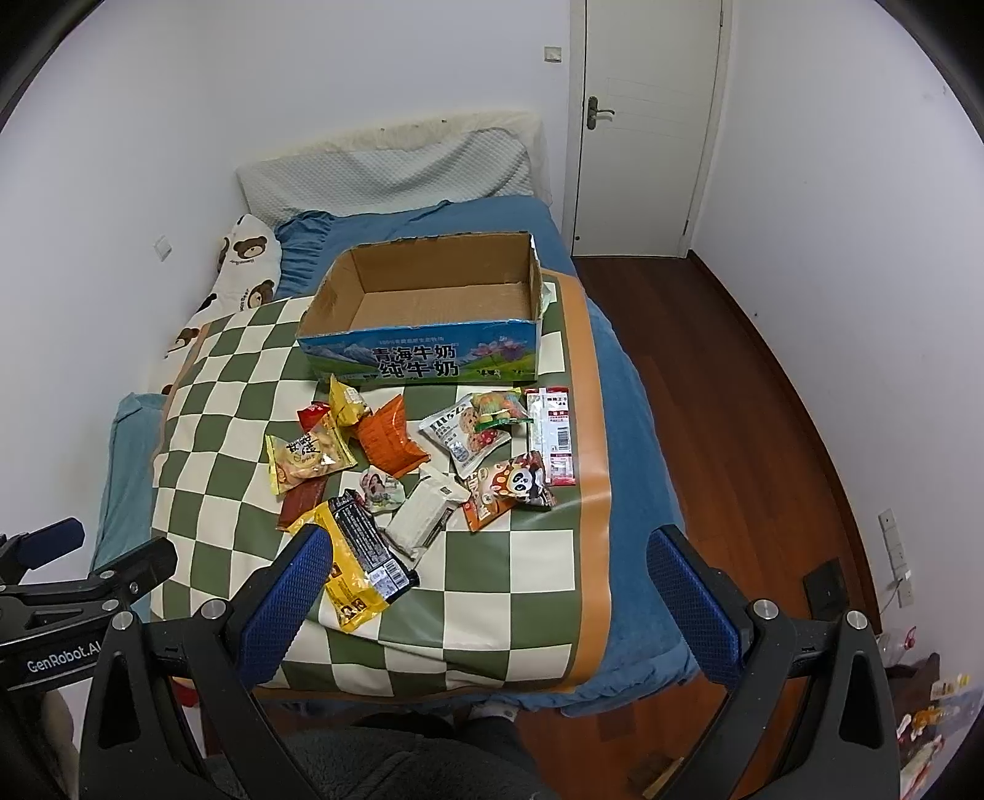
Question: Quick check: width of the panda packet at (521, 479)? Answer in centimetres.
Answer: 6.2 centimetres, roughly.

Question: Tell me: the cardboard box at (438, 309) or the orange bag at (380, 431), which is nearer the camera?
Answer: The orange bag is nearer the lens.

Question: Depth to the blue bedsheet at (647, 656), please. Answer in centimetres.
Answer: 40.7 centimetres, roughly.

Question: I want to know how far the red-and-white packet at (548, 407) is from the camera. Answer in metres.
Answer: Approximately 0.498 metres.

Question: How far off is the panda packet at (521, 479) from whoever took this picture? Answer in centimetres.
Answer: 43.5 centimetres from the camera.

